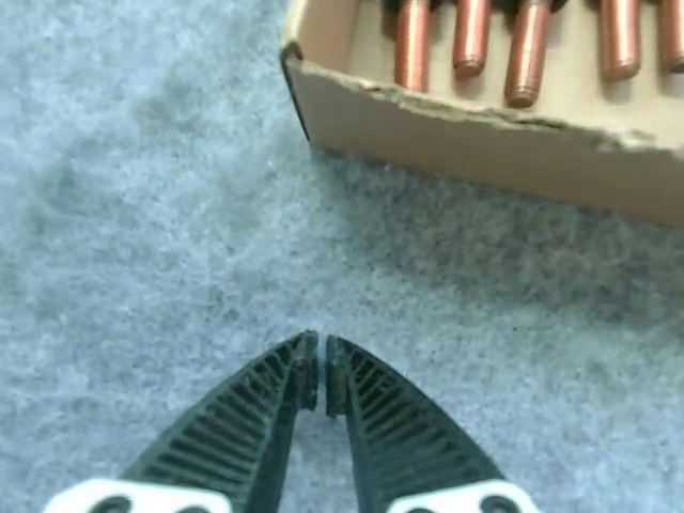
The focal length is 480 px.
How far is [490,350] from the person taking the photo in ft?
0.45

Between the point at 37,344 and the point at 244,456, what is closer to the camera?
the point at 244,456

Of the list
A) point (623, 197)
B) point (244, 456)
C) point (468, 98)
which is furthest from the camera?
point (468, 98)

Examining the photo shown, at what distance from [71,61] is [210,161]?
0.06 metres

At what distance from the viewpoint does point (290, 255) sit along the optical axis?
5.52 inches

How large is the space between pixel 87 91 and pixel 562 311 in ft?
0.51

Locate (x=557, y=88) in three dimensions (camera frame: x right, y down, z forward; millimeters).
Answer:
(61, -51, 146)

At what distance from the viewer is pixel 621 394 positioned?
134 millimetres

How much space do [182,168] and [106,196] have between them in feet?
0.08

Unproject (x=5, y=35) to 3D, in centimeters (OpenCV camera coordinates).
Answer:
(-11.0, -7.0, 15.0)

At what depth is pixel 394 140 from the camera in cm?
12.0

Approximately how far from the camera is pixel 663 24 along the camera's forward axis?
5.63 inches

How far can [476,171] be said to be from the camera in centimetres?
13.0

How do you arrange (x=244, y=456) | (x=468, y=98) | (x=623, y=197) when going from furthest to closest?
(x=468, y=98) → (x=623, y=197) → (x=244, y=456)

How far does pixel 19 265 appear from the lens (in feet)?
0.46

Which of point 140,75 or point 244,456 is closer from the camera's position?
point 244,456

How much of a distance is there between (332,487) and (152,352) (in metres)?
0.06

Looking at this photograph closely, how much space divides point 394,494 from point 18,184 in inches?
5.45

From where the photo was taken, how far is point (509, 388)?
0.14 metres

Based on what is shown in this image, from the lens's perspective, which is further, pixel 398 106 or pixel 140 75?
pixel 140 75

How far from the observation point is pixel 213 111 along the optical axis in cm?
14.7

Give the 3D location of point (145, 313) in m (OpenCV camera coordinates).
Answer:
(-0.059, 0.016, 0.138)
